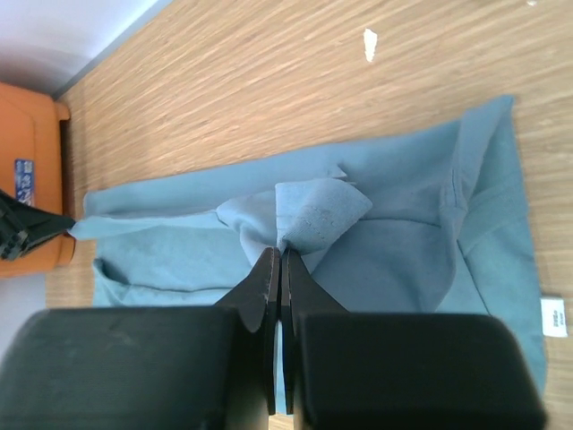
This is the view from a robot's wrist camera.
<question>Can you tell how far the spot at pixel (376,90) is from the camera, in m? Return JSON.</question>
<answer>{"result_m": 0.30}</answer>
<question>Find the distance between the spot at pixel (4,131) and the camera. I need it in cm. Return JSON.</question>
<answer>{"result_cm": 59}</answer>
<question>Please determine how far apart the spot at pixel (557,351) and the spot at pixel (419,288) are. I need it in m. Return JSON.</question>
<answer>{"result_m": 0.09}</answer>
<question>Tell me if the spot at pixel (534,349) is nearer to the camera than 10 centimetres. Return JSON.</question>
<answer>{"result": false}</answer>
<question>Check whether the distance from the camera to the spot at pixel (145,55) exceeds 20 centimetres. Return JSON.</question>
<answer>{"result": true}</answer>
